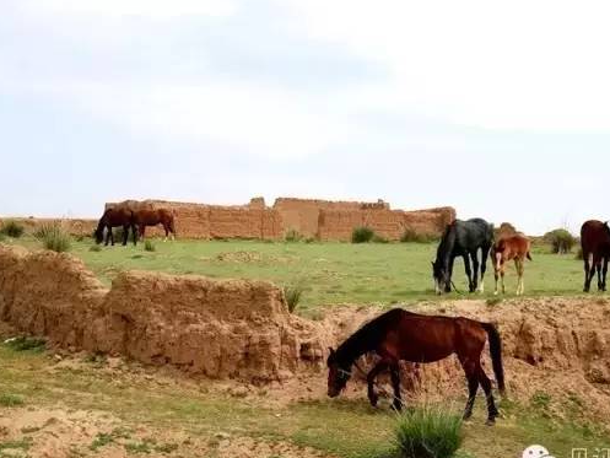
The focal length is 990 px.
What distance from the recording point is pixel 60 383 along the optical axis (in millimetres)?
13977

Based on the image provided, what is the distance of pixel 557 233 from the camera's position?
33.8 metres

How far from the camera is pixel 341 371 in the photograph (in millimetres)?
13630

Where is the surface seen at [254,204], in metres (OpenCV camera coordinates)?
(-2.19, -1.07, 43.14)

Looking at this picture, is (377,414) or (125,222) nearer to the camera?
(377,414)

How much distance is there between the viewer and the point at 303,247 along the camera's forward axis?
28.8 meters

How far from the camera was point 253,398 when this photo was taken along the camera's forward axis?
13811 millimetres

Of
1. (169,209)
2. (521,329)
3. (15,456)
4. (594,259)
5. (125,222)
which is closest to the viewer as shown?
(15,456)

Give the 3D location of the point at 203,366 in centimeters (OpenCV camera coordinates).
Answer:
(-148, 200, 1436)

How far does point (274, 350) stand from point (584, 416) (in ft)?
15.9

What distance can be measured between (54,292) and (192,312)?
2.79 meters

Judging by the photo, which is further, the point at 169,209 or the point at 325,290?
the point at 169,209

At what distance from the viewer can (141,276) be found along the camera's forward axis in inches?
586

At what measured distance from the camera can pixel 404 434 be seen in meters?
11.4

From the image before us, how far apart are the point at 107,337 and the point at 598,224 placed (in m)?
10.2

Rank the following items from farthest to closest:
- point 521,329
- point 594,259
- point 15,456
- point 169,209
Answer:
point 169,209, point 594,259, point 521,329, point 15,456

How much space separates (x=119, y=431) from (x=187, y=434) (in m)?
0.80

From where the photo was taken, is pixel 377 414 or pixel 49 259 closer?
pixel 377 414

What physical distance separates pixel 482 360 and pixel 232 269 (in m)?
6.75

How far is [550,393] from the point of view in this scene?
15.0 m

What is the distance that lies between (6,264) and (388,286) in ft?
23.0

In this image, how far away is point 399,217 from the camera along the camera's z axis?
129ft

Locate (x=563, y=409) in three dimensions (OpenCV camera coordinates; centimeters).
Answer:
(390, 272, 1475)
